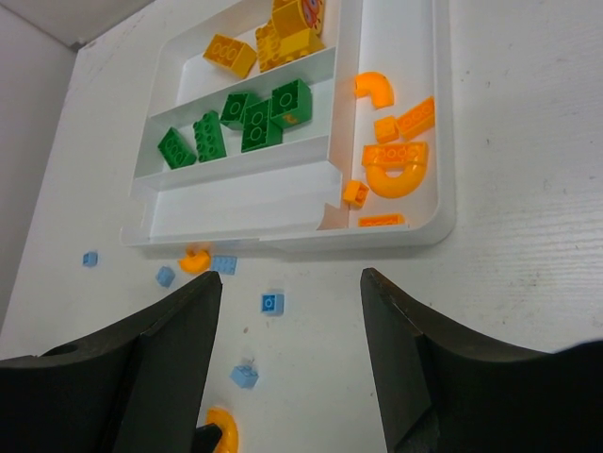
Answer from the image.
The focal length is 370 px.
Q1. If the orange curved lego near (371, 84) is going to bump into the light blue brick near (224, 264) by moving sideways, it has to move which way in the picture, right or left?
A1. left

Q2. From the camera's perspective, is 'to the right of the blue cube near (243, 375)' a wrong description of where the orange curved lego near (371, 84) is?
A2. no

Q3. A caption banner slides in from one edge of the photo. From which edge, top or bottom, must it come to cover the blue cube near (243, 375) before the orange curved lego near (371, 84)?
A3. bottom

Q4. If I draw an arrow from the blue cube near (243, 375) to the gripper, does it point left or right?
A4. right

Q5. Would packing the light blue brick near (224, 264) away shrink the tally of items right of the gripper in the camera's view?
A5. no

